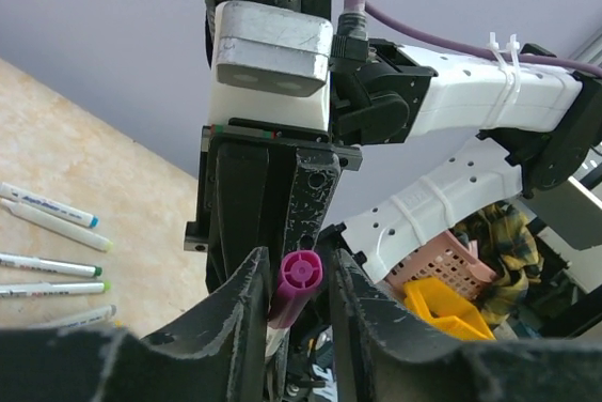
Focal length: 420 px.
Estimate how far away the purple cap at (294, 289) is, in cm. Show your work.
True size ≈ 1.0 cm
Opposite edges: (277, 285), (312, 294)
Apparent size = √((312 − 277)² + (294 − 285)²) = 36 px
Distance = focal length × true size / apparent size = 420 × 1.0 / 36 = 11.7 cm
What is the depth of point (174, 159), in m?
0.705
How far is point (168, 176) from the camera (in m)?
0.626
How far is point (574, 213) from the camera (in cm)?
85.5
